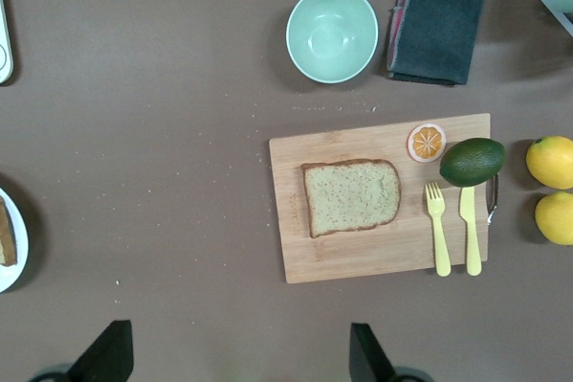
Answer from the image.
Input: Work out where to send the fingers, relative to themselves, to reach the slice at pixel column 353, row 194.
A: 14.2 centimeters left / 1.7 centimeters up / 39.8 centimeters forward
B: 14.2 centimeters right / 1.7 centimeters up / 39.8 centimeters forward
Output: B
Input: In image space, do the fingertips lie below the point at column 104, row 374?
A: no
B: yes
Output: A
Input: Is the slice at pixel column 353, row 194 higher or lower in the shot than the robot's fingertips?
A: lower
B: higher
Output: B
